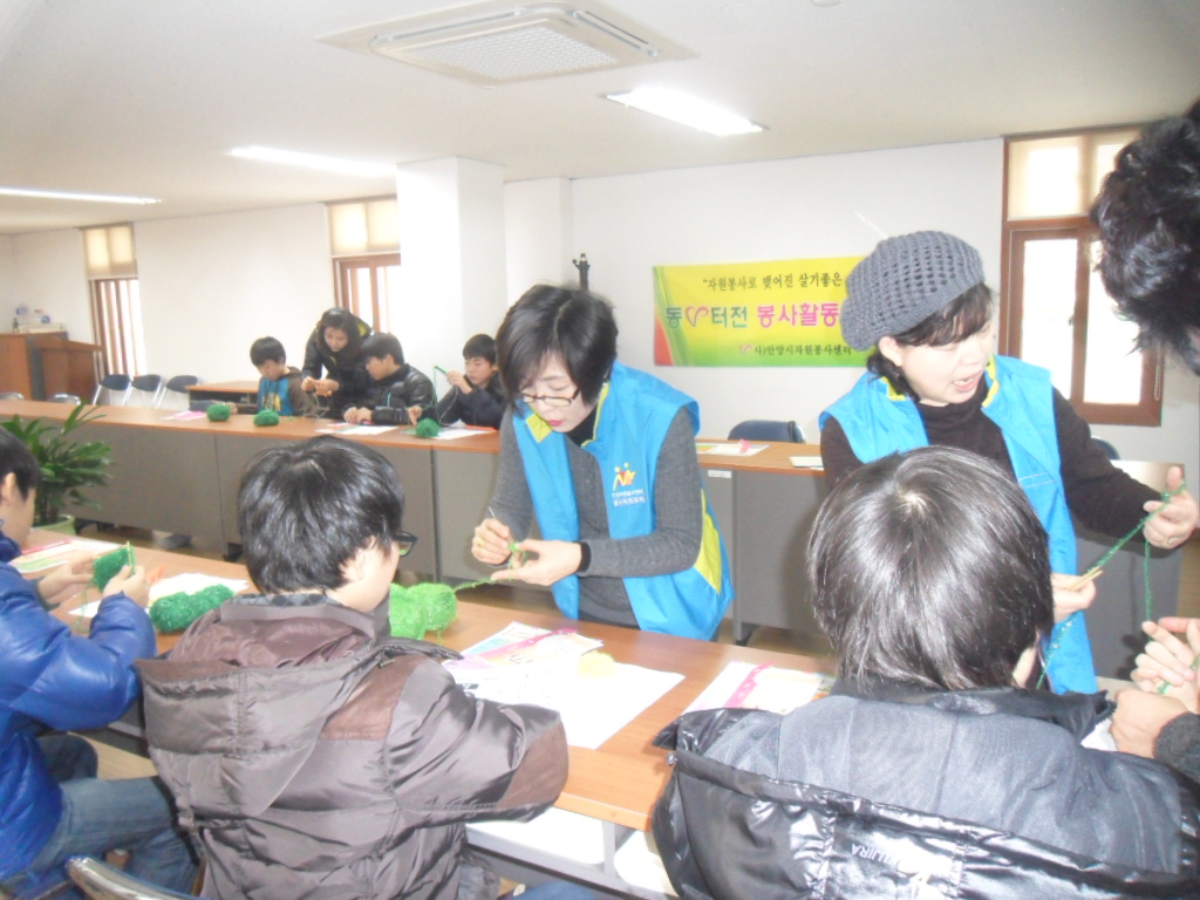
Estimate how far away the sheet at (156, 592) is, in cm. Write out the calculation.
Endpoints: (68, 611), (249, 581)
Real span ≈ 41.8 cm
Apparent span = sqrt((249 - 68)^2 + (611 - 581)^2) = 183 px
Focal length ≈ 940 px
Depth = focal length * real span / apparent span = 940 * 41.8 / 183 = 214.7 cm
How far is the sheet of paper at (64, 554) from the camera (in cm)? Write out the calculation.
Endpoints: (17, 569), (117, 543)
Real span ≈ 27.9 cm
Apparent span = sqrt((117 - 17)^2 + (569 - 543)^2) = 103 px
Depth = focal length * real span / apparent span = 940 * 27.9 / 103 = 254.6 cm
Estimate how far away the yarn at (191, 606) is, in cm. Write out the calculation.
Endpoints: (150, 620), (234, 595)
Real span ≈ 18.0 cm
Apparent span = sqrt((234 - 150)^2 + (620 - 595)^2) = 88 px
Depth = focal length * real span / apparent span = 940 * 18.0 / 88 = 192.3 cm
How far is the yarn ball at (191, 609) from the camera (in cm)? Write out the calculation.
Endpoints: (151, 620), (234, 595)
Real span ≈ 17.9 cm
Apparent span = sqrt((234 - 151)^2 + (620 - 595)^2) = 87 px
Depth = focal length * real span / apparent span = 940 * 17.9 / 87 = 193.4 cm
